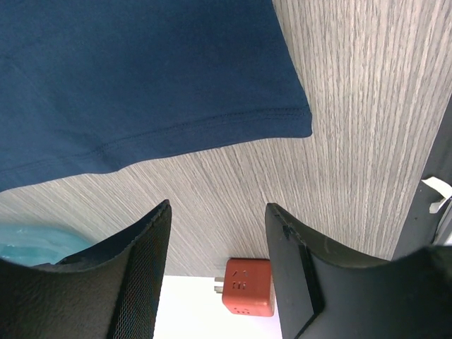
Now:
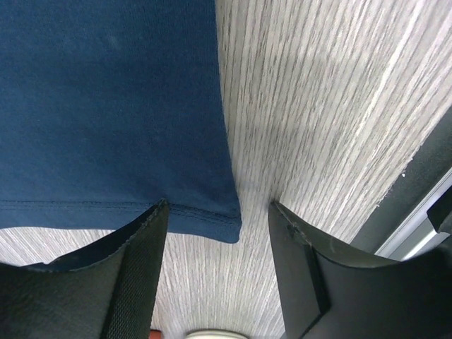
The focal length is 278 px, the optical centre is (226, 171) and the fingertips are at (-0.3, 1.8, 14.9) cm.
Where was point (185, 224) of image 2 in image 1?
[261, 128]
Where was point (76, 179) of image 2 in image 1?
[168, 103]
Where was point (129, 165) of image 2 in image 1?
[205, 79]
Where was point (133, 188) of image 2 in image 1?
[212, 102]
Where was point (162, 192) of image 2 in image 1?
[236, 100]
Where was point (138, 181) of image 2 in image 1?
[215, 93]
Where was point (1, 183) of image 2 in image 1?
[119, 123]
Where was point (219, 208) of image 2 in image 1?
[288, 101]
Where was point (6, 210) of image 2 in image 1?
[126, 147]
